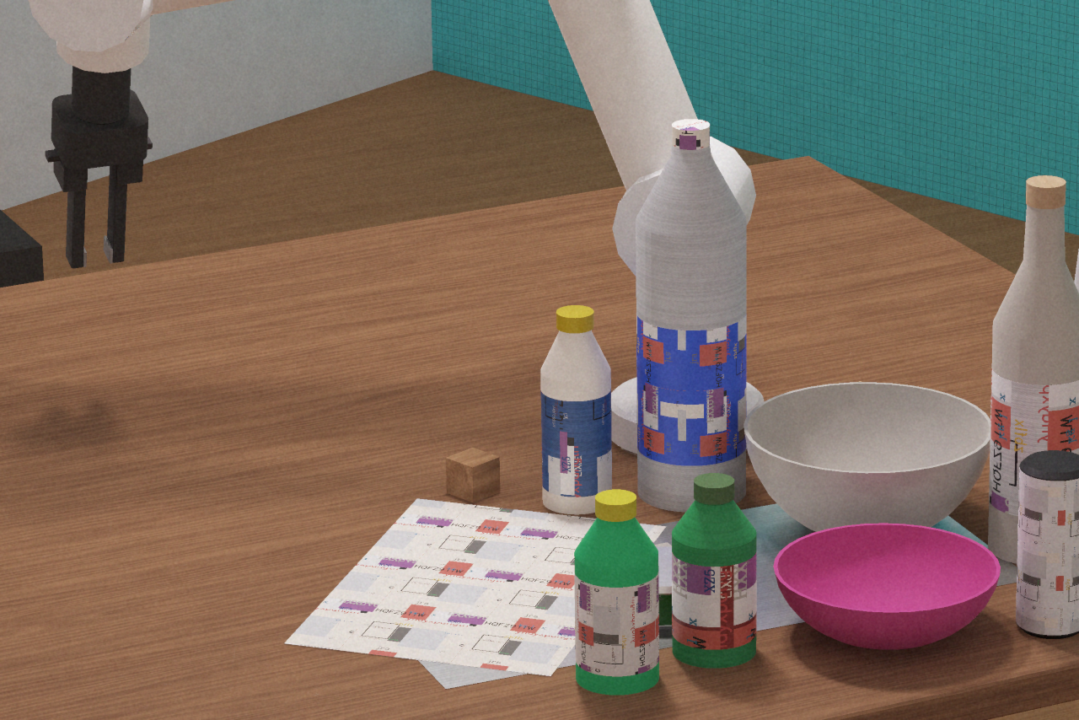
What is the depth value of the can near (1049, 545) in feet? Round it.
11

Estimate the distance that separates the can near (1049, 545) and the bowl near (867, 437). In feet, please. Round it.
1

What distance is the point at (504, 630) from the camera at in feet? Round it.
11

Estimate the camera's range to the bowl near (867, 437). In feet, please. Round it.
12

Report the point-to-point distance between the point at (1070, 303) and the point at (709, 261). In feet, please. Round it.
1

Has the point at (486, 332) got more than 10 ft of space between it and the camera? Reply YES or NO.
YES

How far away does the point at (611, 573) sit from the point where this was shot in feet? Round it.
11

